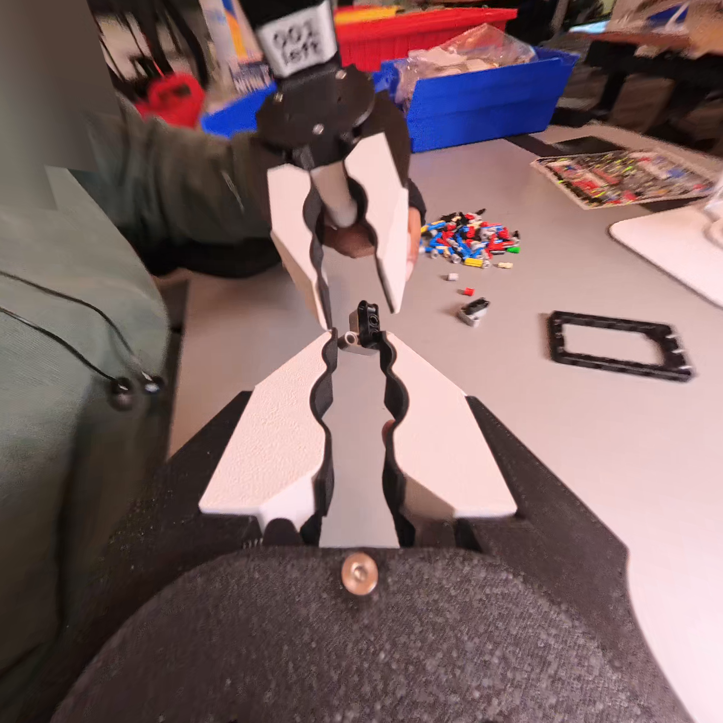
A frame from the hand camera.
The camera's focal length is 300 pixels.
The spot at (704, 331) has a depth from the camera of 25 cm.
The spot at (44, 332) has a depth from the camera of 16 cm.
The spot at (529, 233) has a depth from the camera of 36 cm.
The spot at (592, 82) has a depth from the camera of 313 cm.
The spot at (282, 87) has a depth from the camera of 19 cm.
